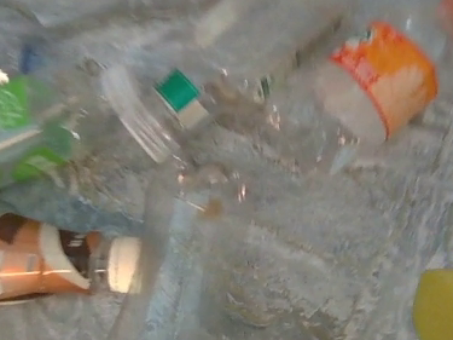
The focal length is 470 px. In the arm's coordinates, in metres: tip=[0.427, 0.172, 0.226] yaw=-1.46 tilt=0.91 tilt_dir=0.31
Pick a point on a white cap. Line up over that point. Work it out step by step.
White cap: at (125, 248)
Where the gripper would land: (280, 325)
Gap right in the picture ≈ -0.084 m
Gap up in the picture ≈ 0.043 m
Picture right, in the arm's axes = (cos(yaw), sin(yaw)) = (cos(-1.46), sin(-1.46)) = (0.111, -0.994)
Picture up, in the arm's axes = (-sin(yaw), cos(yaw)) = (0.994, 0.111)
Move = gap right × picture right + gap up × picture up = -0.084 × (0.111, -0.994) + 0.043 × (0.994, 0.111) = (0.033, 0.088) m
Goal = tip + move = (0.427, 0.172) + (0.033, 0.088) = (0.460, 0.260) m
Distance to move = √(0.033² + 0.088²) = 0.094 m
Lined up before the move (within 0.02 m)? 0.094 ≥ 0.02, so no
